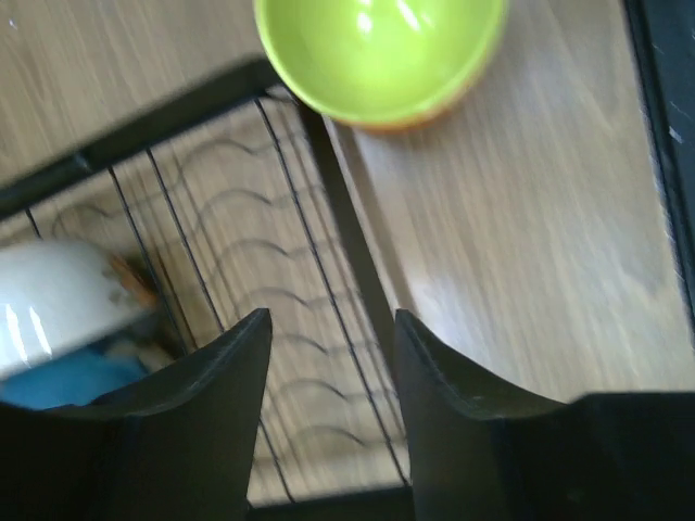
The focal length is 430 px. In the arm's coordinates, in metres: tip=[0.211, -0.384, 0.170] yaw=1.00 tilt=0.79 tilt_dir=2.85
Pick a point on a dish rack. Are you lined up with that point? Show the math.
Dish rack: pixel (215, 190)
Going straight down, the gripper lands at: (400, 267)
Error right in the image ≈ -0.136 m
Error up in the image ≈ 0.054 m
Image right, in the arm's axes = (cos(yaw), sin(yaw)) = (cos(1.00), sin(1.00)) = (0.540, 0.841)
Image up, in the arm's axes = (-sin(yaw), cos(yaw)) = (-0.841, 0.540)
Move = error right · image right + error up · image up = -0.136 · (0.540, 0.841) + 0.054 · (-0.841, 0.540) = (-0.119, -0.085) m
Target = tip + move = (0.211, -0.384) + (-0.119, -0.085) = (0.092, -0.469) m
Length of the move = √((-0.119)² + (-0.085)²) = 0.146 m
Lined up (within 0.02 m)? 0.146 ≥ 0.02, so no
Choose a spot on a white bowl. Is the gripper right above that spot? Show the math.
White bowl: pixel (68, 293)
Going straight down, the gripper lands at: (400, 267)
Error right in the image ≈ -0.177 m
Error up in the image ≈ -0.008 m
Image right, in the arm's axes = (cos(yaw), sin(yaw)) = (cos(1.00), sin(1.00)) = (0.540, 0.841)
Image up, in the arm's axes = (-sin(yaw), cos(yaw)) = (-0.841, 0.540)
Move = error right · image right + error up · image up = -0.177 · (0.540, 0.841) + (-0.008) · (-0.841, 0.540) = (-0.089, -0.153) m
Target = tip + move = (0.211, -0.384) + (-0.089, -0.153) = (0.122, -0.537) m
Length of the move = √((-0.089)² + (-0.153)²) = 0.177 m
Lined up (within 0.02 m)? 0.177 ≥ 0.02, so no
